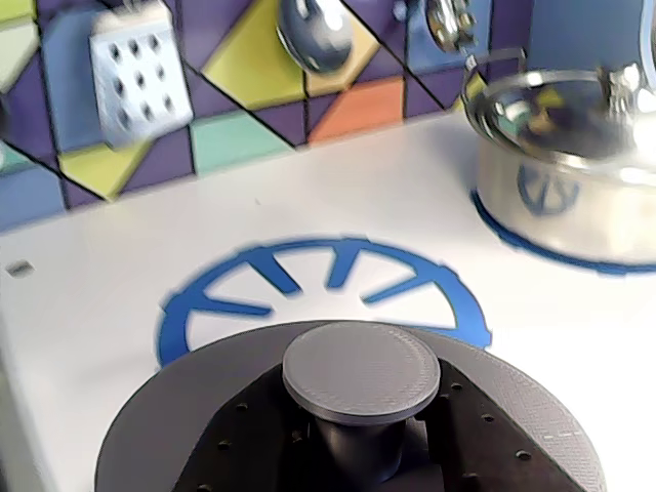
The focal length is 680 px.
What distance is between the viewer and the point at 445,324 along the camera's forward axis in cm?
21.4

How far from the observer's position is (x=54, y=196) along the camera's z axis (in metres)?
0.281

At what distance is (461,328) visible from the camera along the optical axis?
21.2cm

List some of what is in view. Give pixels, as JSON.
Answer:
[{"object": "pale counter", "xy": [93, 308]}, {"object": "dark gray lid", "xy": [169, 429]}, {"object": "blue burner ring", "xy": [309, 292]}]

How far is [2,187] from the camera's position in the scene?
267 millimetres

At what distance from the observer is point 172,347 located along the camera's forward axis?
0.206 meters

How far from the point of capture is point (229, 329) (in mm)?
213

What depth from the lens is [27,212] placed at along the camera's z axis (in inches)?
10.88
